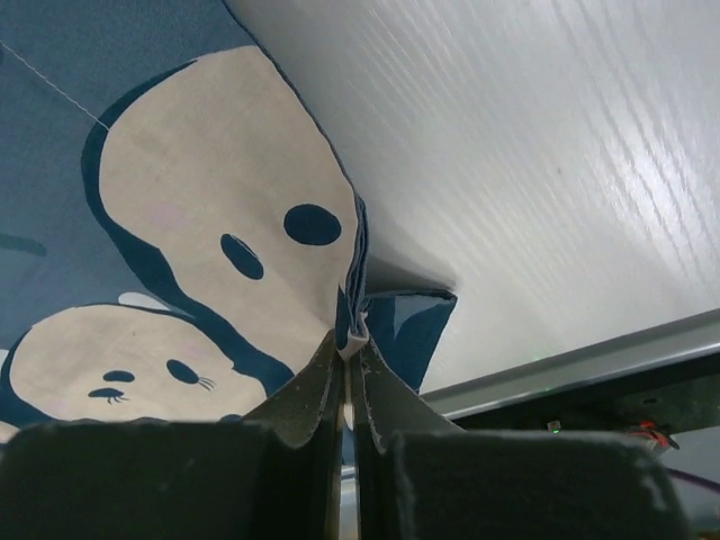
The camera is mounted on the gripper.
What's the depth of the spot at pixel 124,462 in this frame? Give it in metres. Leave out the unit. 0.03
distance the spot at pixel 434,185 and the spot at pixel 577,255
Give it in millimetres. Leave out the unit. 66
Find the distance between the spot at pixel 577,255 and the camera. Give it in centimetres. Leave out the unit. 16
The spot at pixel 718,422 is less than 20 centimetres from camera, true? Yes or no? no
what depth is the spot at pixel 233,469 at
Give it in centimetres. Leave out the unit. 3
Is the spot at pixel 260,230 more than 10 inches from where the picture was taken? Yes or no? no
